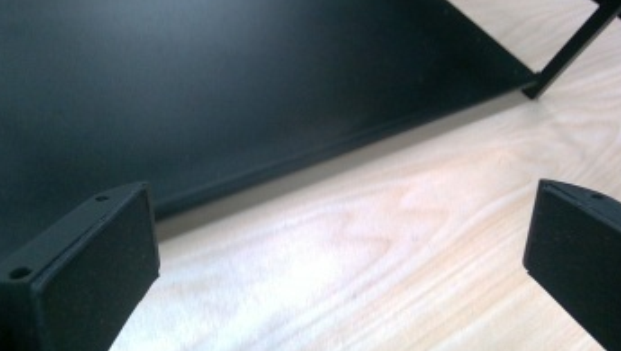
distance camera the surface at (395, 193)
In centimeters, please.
About 20.8 centimeters.

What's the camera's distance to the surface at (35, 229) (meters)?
About 0.141 meters.

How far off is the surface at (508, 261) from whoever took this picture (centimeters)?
About 20.0 centimeters.

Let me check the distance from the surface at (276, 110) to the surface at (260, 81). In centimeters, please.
About 2.3 centimeters.

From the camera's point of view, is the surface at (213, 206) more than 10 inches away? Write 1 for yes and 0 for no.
0

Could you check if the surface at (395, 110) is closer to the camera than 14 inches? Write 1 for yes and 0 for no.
1

